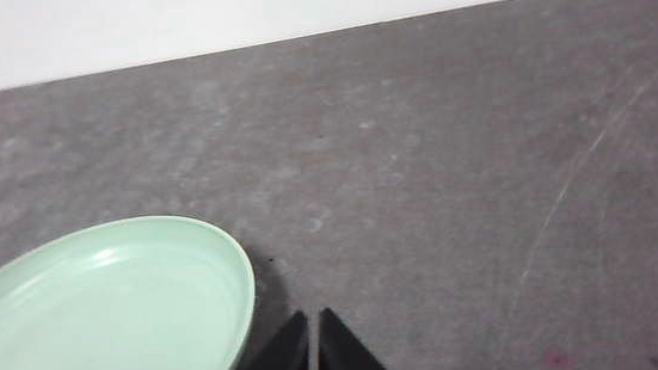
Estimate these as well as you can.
Query: The gripper should point straight at the plate @ (87, 345). How far must it move in each in-plane direction?
(A) 5.0 inches right / 4.6 inches down
(B) 5.0 inches left / 4.6 inches down
(C) 5.0 inches left / 4.6 inches up
(D) 5.0 inches right / 4.6 inches up
Result: B
Query: Along the direction of approach, how far does the plate @ (87, 345) lie ahead of the tips?
(A) 1.4 inches
(B) 2.9 inches
(C) 6.0 inches
Result: C
